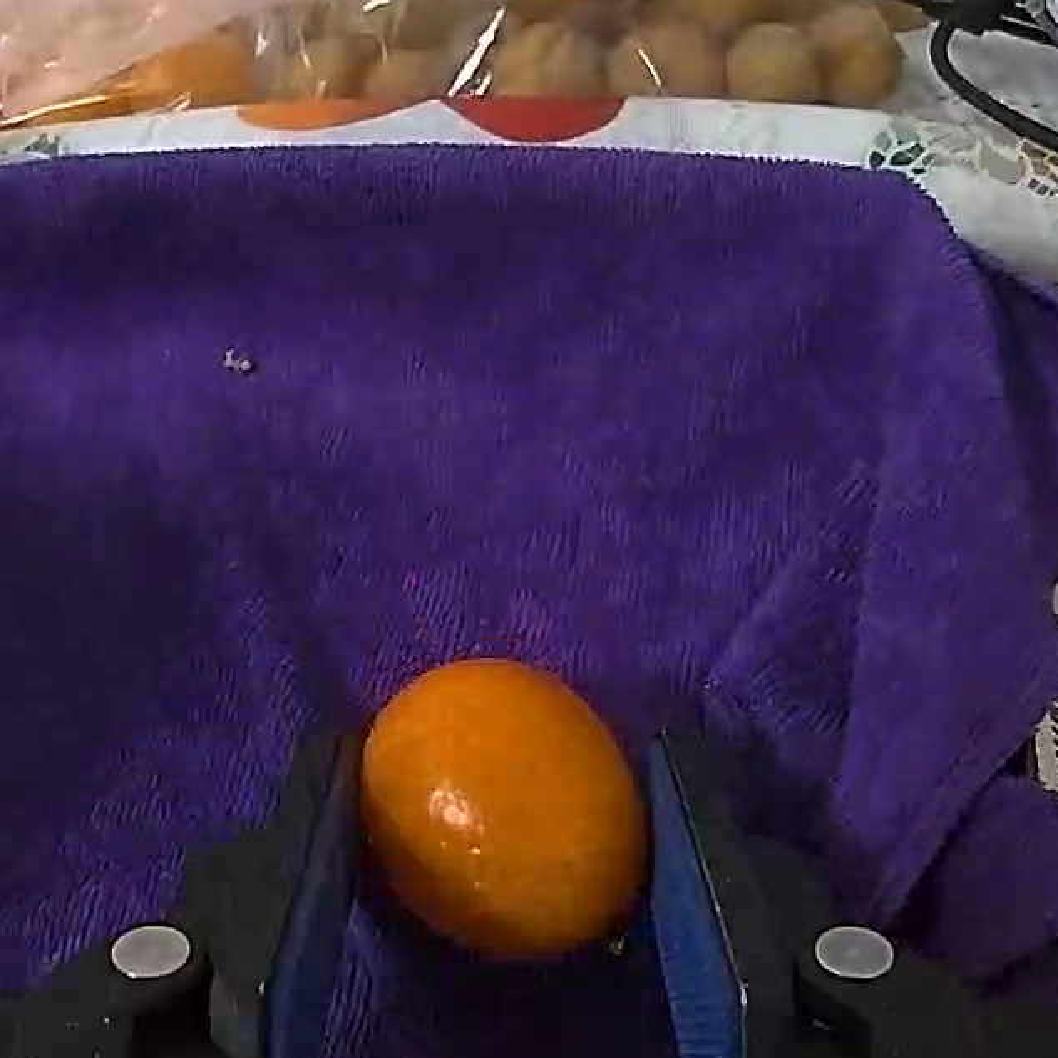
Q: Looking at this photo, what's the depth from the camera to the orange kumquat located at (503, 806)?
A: 10.2 centimeters.
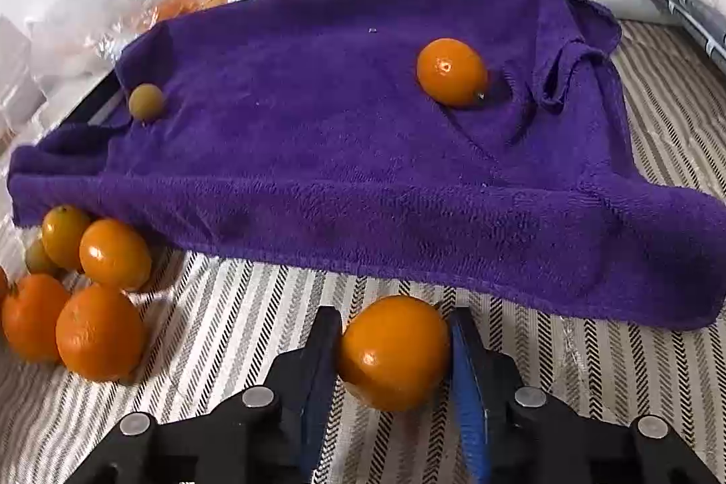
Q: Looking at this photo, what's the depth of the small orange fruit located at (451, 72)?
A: 17.7 centimeters.
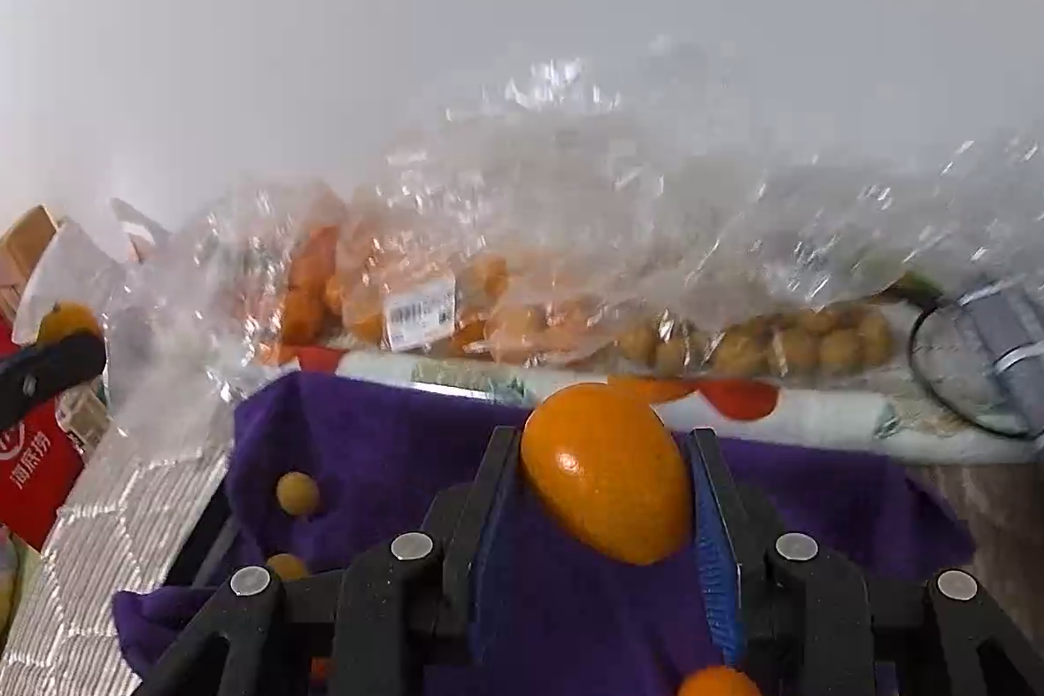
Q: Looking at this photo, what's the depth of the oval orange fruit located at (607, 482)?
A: 10.0 centimeters.
